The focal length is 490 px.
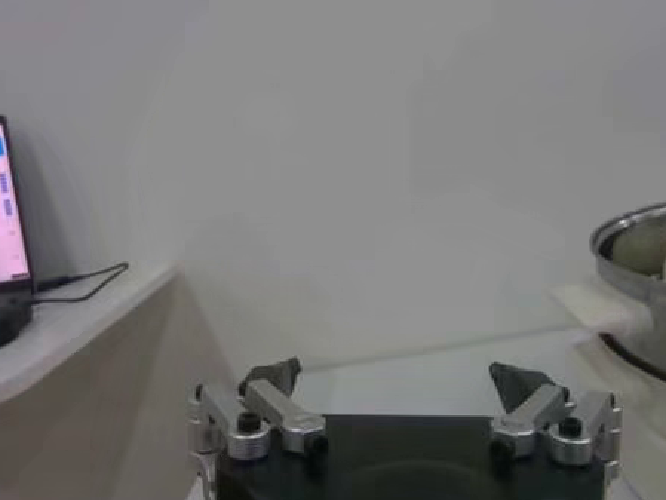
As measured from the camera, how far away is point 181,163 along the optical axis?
0.702m

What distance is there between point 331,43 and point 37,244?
521 mm

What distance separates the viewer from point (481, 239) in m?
0.681

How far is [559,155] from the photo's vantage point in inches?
25.12

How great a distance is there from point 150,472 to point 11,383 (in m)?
0.503

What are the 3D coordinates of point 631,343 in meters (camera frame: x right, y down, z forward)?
(0.220, 0.069, 0.339)

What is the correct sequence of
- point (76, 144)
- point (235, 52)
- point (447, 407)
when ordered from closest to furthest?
point (447, 407), point (235, 52), point (76, 144)

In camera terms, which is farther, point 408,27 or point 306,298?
point 306,298

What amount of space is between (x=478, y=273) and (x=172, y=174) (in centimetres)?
45.7

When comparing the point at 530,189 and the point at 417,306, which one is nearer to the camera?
the point at 530,189

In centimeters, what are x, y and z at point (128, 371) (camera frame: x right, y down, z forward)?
(-32.2, 19.3, 80.4)

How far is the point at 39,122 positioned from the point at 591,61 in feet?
2.469

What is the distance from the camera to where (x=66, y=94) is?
0.696 meters

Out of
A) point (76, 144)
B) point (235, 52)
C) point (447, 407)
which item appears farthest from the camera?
point (76, 144)

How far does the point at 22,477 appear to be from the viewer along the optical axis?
0.890m

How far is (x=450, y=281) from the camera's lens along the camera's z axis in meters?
0.702

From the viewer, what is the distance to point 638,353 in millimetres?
337

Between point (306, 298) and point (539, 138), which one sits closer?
point (539, 138)

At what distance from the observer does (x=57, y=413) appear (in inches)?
33.15

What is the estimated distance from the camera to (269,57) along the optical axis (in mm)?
650

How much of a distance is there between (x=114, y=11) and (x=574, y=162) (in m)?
0.642

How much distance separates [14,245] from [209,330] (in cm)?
28.2

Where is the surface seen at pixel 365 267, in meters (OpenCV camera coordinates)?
(0.049, 0.026, 0.711)
